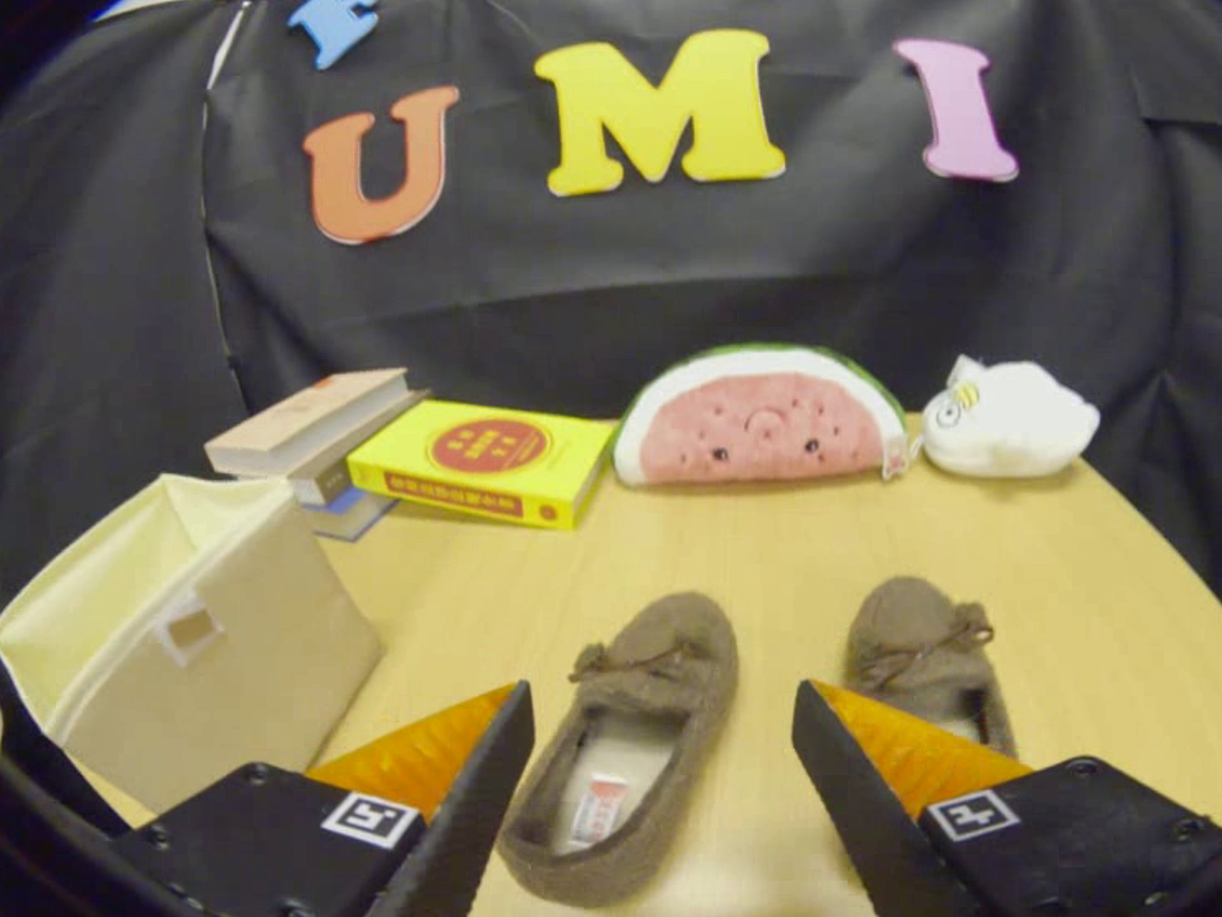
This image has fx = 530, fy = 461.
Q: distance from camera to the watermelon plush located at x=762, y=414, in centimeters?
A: 50.1 centimeters.
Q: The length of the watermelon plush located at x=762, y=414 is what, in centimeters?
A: 28.2 centimeters.
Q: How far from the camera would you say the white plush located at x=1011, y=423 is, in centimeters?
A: 45.8 centimeters.
